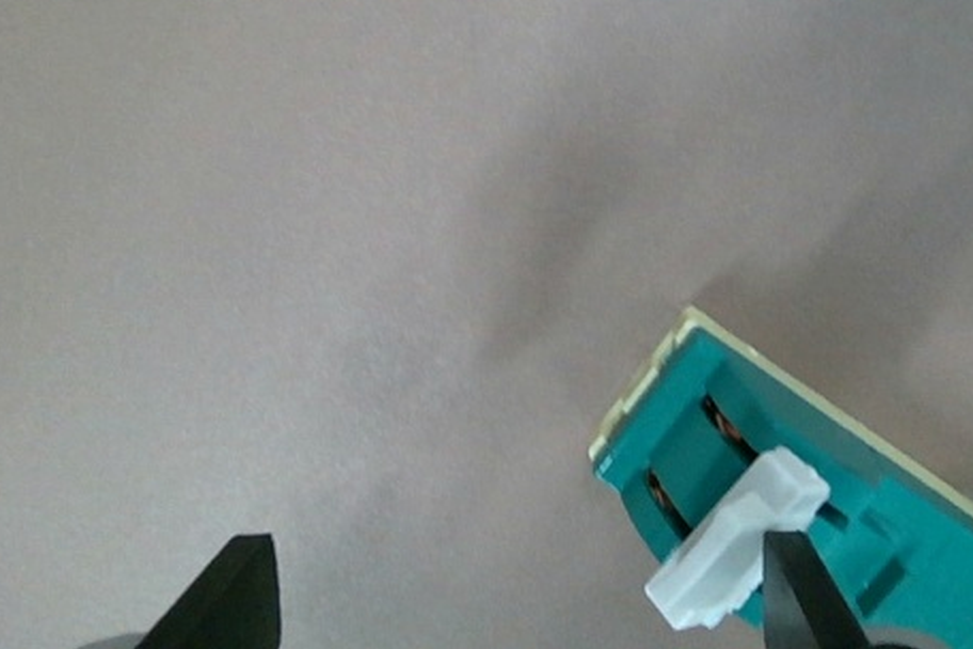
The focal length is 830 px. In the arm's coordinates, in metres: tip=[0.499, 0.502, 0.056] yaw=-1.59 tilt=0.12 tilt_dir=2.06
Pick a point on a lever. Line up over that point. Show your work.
Lever: pixel (735, 534)
Spot straight below the gripper: (555, 430)
Gap right in the image ~ 0.042 m
Gap up in the image ~ 0.004 m
Image right, in the arm's axes = (cos(yaw), sin(yaw)) = (cos(-1.59), sin(-1.59)) = (-0.019, -1.000)
Image up, in the arm's axes = (-sin(yaw), cos(yaw)) = (1.000, -0.019)
Move = gap right * image right + gap up * image up = 0.042 * (-0.019, -1.000) + 0.004 * (1.000, -0.019) = (0.003, -0.042) m
Target = tip + move = (0.499, 0.502) + (0.003, -0.042) = (0.502, 0.460) m
Distance to move = sqrt(0.003**2 + (-0.042)**2) = 0.042 m
Lined up to begin with (within 0.02 m)? 0.042 >= 0.02, so no
